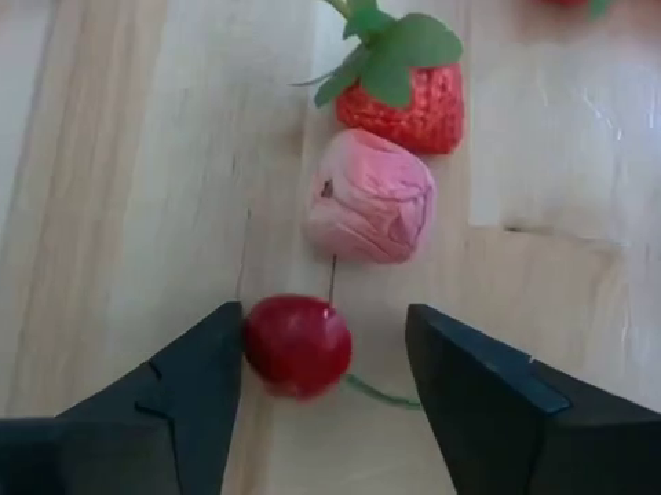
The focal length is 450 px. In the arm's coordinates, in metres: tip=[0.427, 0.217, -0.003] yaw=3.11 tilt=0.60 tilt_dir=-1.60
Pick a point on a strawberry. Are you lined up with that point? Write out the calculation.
Strawberry: pixel (406, 88)
Where the gripper would land if lowered vertically: (338, 324)
Gap right in the image ≈ 0.013 m
Gap up in the image ≈ 0.049 m
Image right, in the arm's axes = (cos(yaw), sin(yaw)) = (cos(3.11), sin(3.11)) = (-1.000, 0.032)
Image up, in the arm's axes = (-sin(yaw), cos(yaw)) = (-0.032, -1.000)
Move = gap right × image right + gap up × image up = 0.013 × (-1.000, 0.032) + 0.049 × (-0.032, -1.000) = (-0.015, -0.049) m
Target = tip + move = (0.427, 0.217) + (-0.015, -0.049) = (0.412, 0.168) m
Distance to move = √((-0.015)² + (-0.049)²) = 0.051 m
Lined up (within 0.02 m)? 0.051 ≥ 0.02, so no
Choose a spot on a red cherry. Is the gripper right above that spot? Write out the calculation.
Red cherry: pixel (296, 344)
Where the gripper would land if lowered vertically: (338, 324)
Gap right in the image ≈ -0.010 m
Gap up in the image ≈ -0.005 m
Image right, in the arm's axes = (cos(yaw), sin(yaw)) = (cos(3.11), sin(3.11)) = (-1.000, 0.032)
Image up, in the arm's axes = (-sin(yaw), cos(yaw)) = (-0.032, -1.000)
Move = gap right × image right + gap up × image up = -0.010 × (-1.000, 0.032) + (-0.005) × (-0.032, -1.000) = (0.010, 0.005) m
Target = tip + move = (0.427, 0.217) + (0.010, 0.005) = (0.437, 0.222) m
Distance to move = √(0.010² + 0.005²) = 0.011 m
Lined up (within 0.02 m)? 0.011 < 0.02, so yes
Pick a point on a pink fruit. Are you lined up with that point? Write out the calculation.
Pink fruit: pixel (372, 198)
Where the gripper would land if lowered vertically: (338, 324)
Gap right in the image ≈ 0.006 m
Gap up in the image ≈ 0.026 m
Image right, in the arm's axes = (cos(yaw), sin(yaw)) = (cos(3.11), sin(3.11)) = (-1.000, 0.032)
Image up, in the arm's axes = (-sin(yaw), cos(yaw)) = (-0.032, -1.000)
Move = gap right × image right + gap up × image up = 0.006 × (-1.000, 0.032) + 0.026 × (-0.032, -1.000) = (-0.007, -0.026) m
Target = tip + move = (0.427, 0.217) + (-0.007, -0.026) = (0.420, 0.191) m
Distance to move = √((-0.007)² + (-0.026)²) = 0.027 m
Lined up (within 0.02 m)? 0.027 ≥ 0.02, so no
